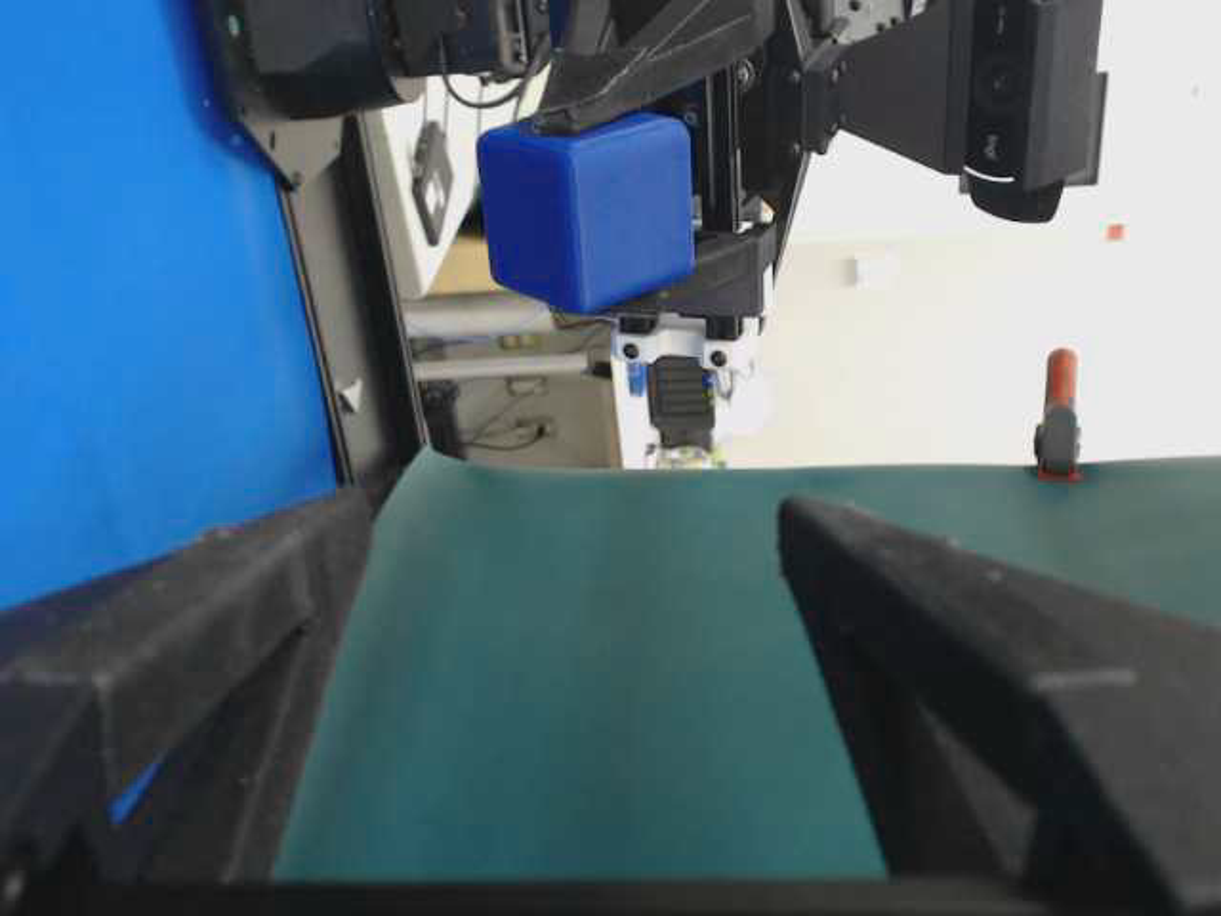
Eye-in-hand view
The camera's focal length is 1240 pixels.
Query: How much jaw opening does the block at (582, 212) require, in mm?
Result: Around 53 mm, I'd say.
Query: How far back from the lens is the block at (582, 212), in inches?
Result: About 11.4 in.
